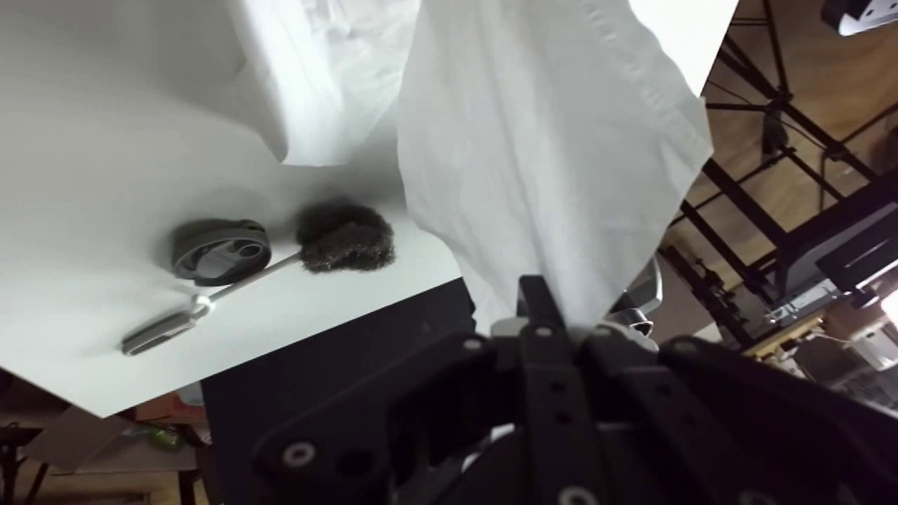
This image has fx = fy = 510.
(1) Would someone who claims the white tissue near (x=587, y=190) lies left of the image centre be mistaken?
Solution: yes
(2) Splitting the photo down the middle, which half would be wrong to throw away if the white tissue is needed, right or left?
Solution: right
